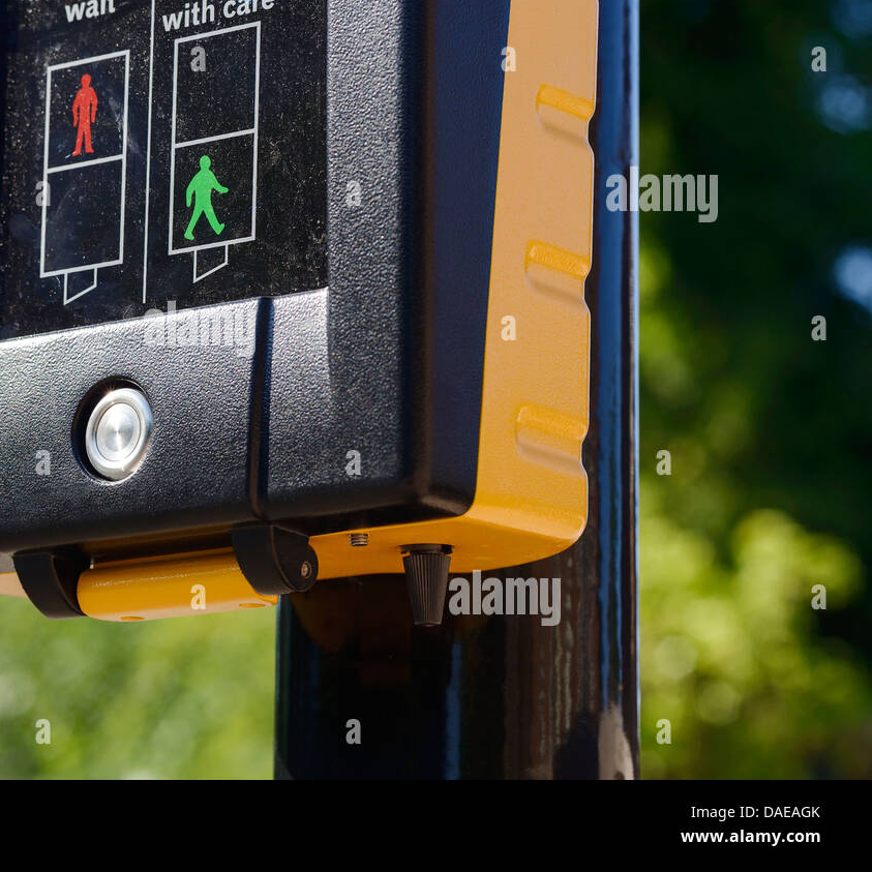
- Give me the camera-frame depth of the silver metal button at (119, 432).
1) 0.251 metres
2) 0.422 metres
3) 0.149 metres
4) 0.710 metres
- 4)
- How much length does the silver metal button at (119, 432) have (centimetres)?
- 2.5 centimetres
